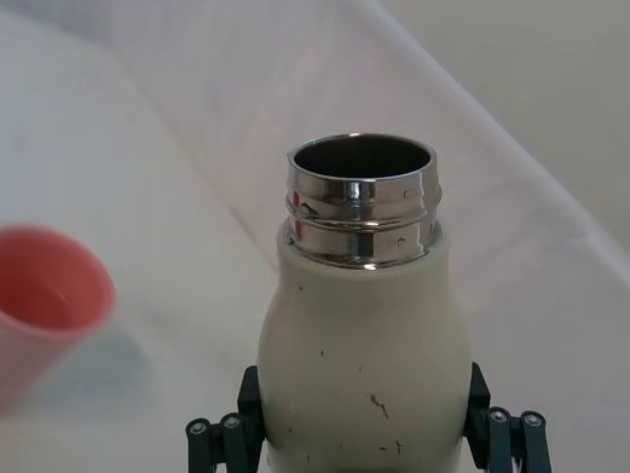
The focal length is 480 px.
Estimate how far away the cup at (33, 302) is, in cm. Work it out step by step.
Real size ≈ 7.7 cm
Endpoints: (33, 226), (33, 382)
Size in pixels = 382 - 226 = 156 px
Distance = focal length · real size / size in pixels = 480 · 7.7 / 156 = 23.7 cm
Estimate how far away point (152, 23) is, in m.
0.633
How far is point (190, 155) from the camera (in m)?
0.621
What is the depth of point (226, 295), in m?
0.471
